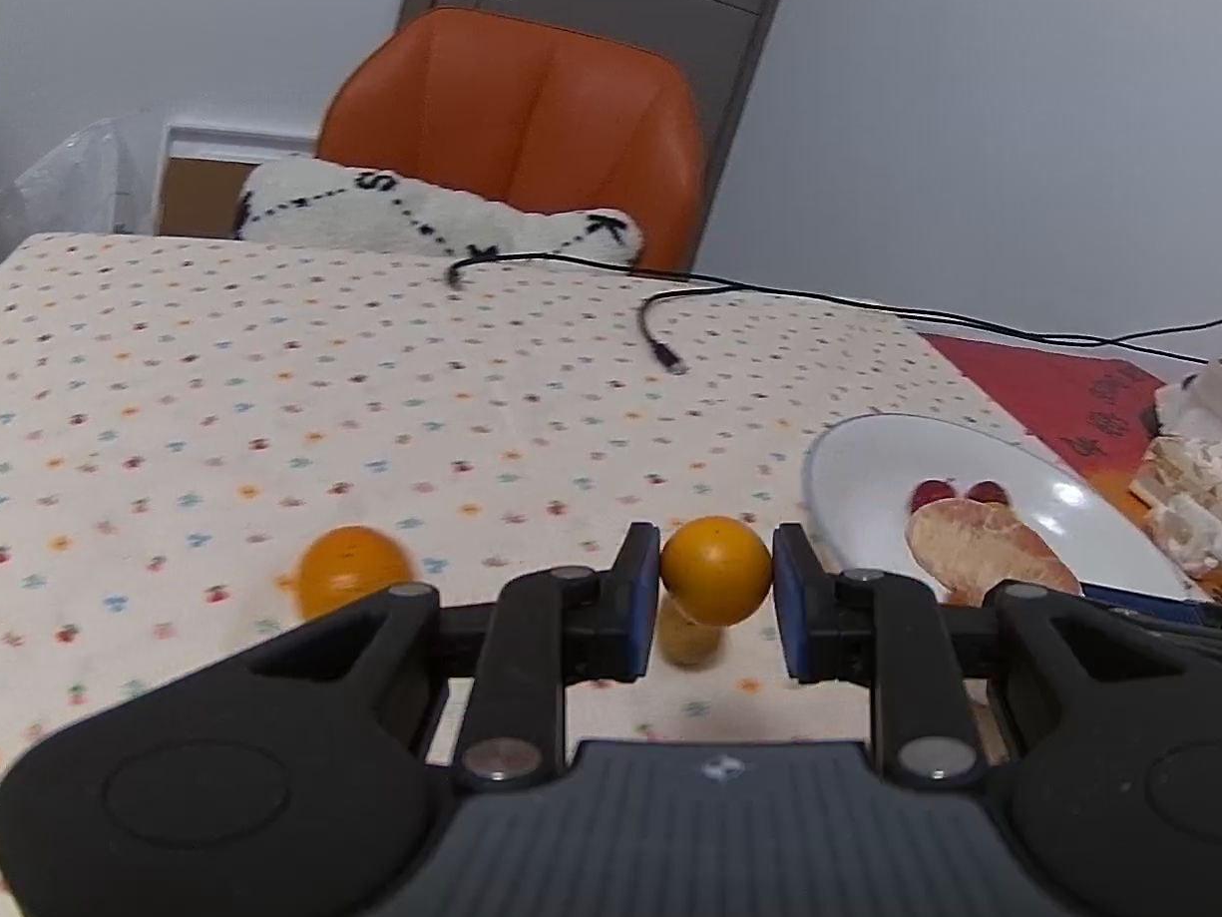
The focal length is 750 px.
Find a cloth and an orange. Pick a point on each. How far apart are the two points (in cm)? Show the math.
Cloth: at (297, 201), depth ≈ 70.0 cm
Orange: at (713, 561), depth ≈ 14.6 cm
Offset in the image plane ≈ 51.0 cm
Depth offset = 70.0 - 14.6 = 55.4 cm
Distance = sqrt(offset in the image plane^2 + depth offset^2) = sqrt(51.0^2 + 55.4^2) = 75.3 cm
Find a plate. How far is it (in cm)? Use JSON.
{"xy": [868, 462], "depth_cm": 35.4}
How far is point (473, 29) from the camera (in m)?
0.839
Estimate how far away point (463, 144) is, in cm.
85.3
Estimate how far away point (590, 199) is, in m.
0.883
